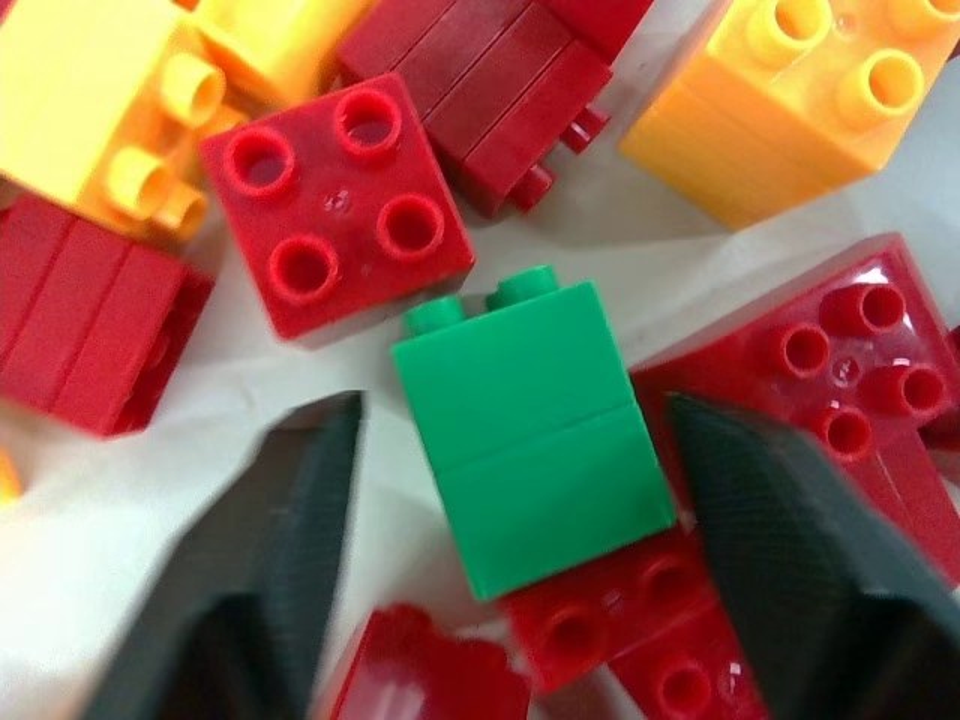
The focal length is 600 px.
The green block seen at (537,509) — how long is it, in cm? Digits only. 3
Planning a pinch grasp: is the green block seen at (537,509) narrower than the 4 cm finger gap? yes
Could you estimate how far the green block seen at (537,509) is from the camera, in cm? Digits only. 9
